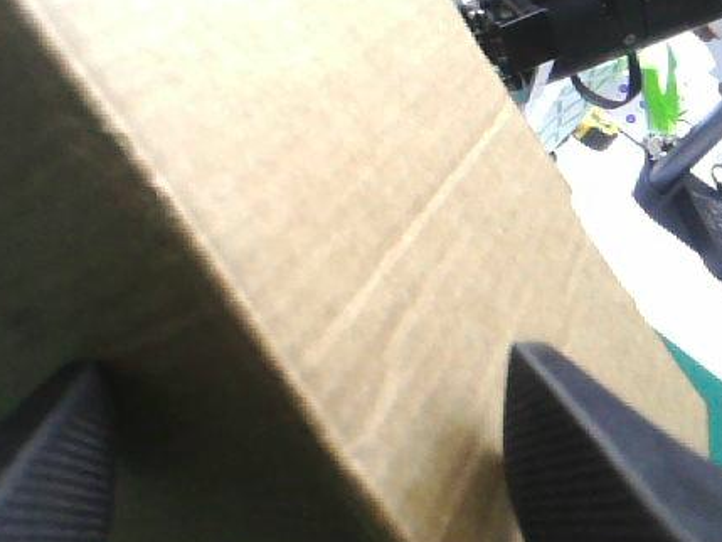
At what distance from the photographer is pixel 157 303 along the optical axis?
0.105 m

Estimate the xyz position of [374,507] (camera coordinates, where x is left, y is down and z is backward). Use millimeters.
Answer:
(-2, 30, -109)

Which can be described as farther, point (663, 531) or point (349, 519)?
point (349, 519)

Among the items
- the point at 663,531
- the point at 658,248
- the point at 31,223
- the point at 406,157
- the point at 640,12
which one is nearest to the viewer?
the point at 663,531

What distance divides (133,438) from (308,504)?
0.026m

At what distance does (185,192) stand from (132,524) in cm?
5.4

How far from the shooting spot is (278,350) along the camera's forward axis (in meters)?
0.104

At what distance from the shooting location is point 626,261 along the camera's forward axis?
0.878m

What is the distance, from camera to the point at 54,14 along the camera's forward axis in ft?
0.308

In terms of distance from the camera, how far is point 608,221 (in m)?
0.919

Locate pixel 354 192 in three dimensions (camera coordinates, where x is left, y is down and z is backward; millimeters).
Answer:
(1, -13, -134)

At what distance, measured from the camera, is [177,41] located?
0.366ft

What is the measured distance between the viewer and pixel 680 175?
38.45 inches

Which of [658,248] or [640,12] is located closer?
[640,12]

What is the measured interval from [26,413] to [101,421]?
0.013 m

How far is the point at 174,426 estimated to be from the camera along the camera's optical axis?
0.371 ft

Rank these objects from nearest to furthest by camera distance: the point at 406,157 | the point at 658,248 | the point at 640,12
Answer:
1. the point at 406,157
2. the point at 640,12
3. the point at 658,248

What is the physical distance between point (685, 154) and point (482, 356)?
0.894m

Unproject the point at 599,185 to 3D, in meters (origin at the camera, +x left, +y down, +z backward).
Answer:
(-0.270, -0.098, -0.968)

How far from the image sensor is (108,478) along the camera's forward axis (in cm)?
11.4

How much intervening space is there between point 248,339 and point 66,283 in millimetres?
27

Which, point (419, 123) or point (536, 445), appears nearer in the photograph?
point (536, 445)

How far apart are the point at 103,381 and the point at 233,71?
4.8 centimetres
